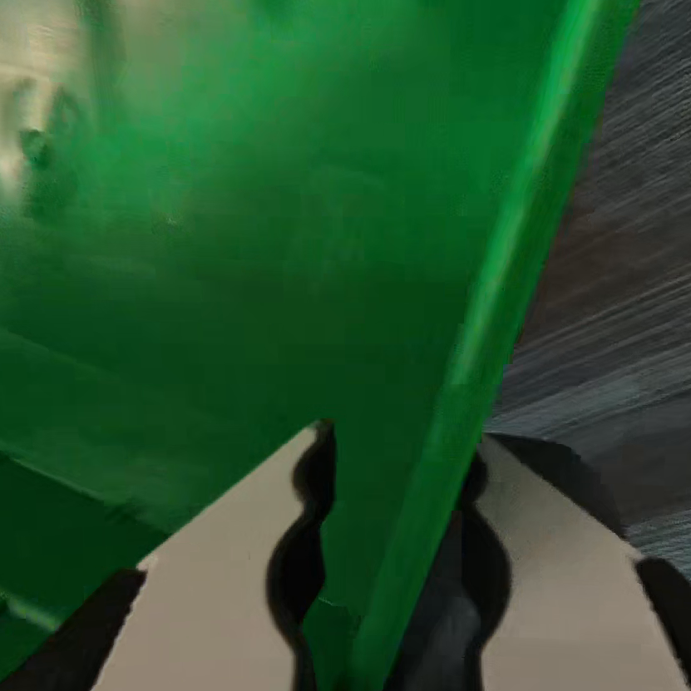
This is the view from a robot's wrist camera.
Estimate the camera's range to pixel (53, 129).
It's 20.0 cm away.
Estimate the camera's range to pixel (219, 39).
It's 18.2 cm away.
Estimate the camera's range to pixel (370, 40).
It's 17.0 cm away.
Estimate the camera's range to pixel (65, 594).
It's 17.0 cm away.
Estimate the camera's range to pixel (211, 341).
It's 18.9 cm away.
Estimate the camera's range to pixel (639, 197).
It's 94.5 cm away.
